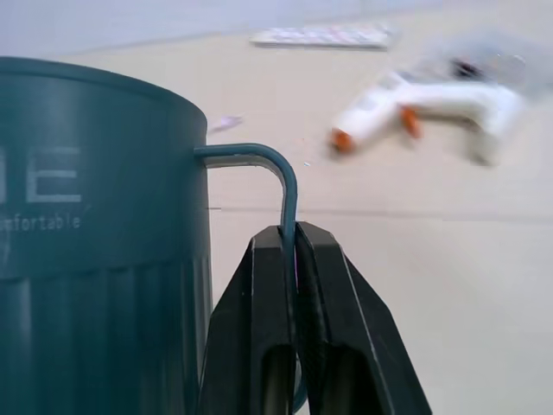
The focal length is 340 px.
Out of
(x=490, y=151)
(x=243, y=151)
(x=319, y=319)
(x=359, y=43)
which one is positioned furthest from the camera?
(x=359, y=43)

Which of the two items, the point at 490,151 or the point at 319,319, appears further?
the point at 490,151

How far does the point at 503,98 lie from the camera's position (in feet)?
1.00

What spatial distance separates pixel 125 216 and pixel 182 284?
23 millimetres

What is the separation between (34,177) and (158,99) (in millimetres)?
33

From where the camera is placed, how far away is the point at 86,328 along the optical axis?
0.07m

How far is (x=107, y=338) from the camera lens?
7.1 cm

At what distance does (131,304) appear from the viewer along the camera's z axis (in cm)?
7.4

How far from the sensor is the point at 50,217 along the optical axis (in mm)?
67

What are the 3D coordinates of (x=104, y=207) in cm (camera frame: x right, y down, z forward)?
(-3.6, 0.0, 7.2)

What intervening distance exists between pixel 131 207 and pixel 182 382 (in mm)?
45

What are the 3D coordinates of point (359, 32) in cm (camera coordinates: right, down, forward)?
(13.9, -27.9, 53.9)

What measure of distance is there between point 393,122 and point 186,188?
0.31m

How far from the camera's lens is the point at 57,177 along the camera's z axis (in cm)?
6.9

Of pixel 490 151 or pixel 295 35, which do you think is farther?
pixel 295 35

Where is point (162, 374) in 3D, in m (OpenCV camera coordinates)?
(-0.026, 0.039, 0.079)

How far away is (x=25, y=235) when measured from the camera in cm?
6.5

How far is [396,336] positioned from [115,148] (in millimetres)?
70

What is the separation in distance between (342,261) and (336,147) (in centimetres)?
28.6

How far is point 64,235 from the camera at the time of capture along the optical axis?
68mm

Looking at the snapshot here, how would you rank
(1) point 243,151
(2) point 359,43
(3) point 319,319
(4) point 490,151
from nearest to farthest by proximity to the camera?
1. (3) point 319,319
2. (1) point 243,151
3. (4) point 490,151
4. (2) point 359,43

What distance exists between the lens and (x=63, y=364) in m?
0.07

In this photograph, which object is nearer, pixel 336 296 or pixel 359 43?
pixel 336 296
